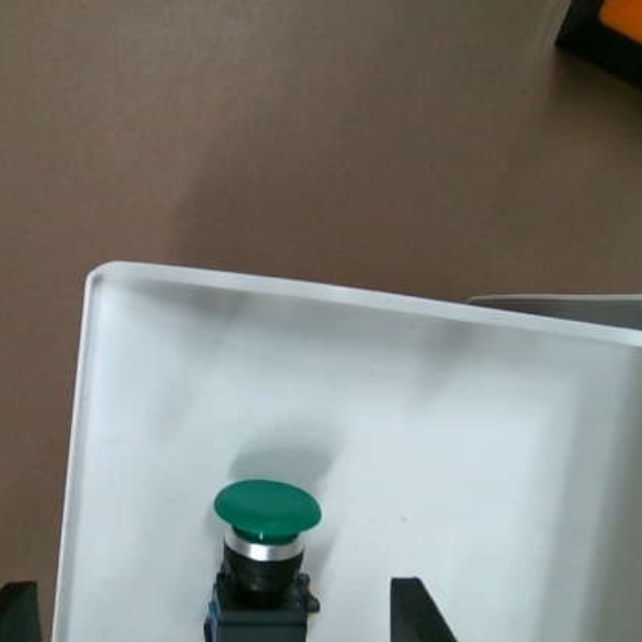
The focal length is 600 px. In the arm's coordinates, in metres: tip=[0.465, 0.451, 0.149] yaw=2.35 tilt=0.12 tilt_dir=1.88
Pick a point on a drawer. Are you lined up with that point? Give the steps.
Drawer: at (142, 463)
Spot straight below the gripper: (205, 499)
Gap right in the picture ≈ -0.023 m
Gap up in the picture ≈ 0.015 m
Picture right, in the arm's axes = (cos(yaw), sin(yaw)) = (cos(2.35), sin(2.35)) = (-0.703, 0.711)
Picture up, in the arm's axes = (-sin(yaw), cos(yaw)) = (-0.711, -0.703)
Move = gap right · picture right + gap up · picture up = -0.023 · (-0.703, 0.711) + 0.015 · (-0.711, -0.703) = (0.006, -0.027) m
New position = tip + move = (0.465, 0.451) + (0.006, -0.027) = (0.471, 0.424) m
Distance to move = √(0.006² + (-0.027)²) = 0.028 m
Lined up (within 0.02 m)? 0.028 ≥ 0.02, so no
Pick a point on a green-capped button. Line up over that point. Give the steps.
Green-capped button: at (266, 594)
Spot straight below the gripper: (205, 499)
Gap right in the picture ≈ 0.019 m
Gap up in the picture ≈ -0.027 m
Picture right, in the arm's axes = (cos(yaw), sin(yaw)) = (cos(2.35), sin(2.35)) = (-0.703, 0.711)
Picture up, in the arm's axes = (-sin(yaw), cos(yaw)) = (-0.711, -0.703)
Move = gap right · picture right + gap up · picture up = 0.019 · (-0.703, 0.711) + (-0.027) · (-0.711, -0.703) = (0.006, 0.032) m
New position = tip + move = (0.465, 0.451) + (0.006, 0.032) = (0.471, 0.483) m
Distance to move = √(0.006² + 0.032²) = 0.033 m
Lined up before moving (within 0.02 m)? 0.033 ≥ 0.02, so no
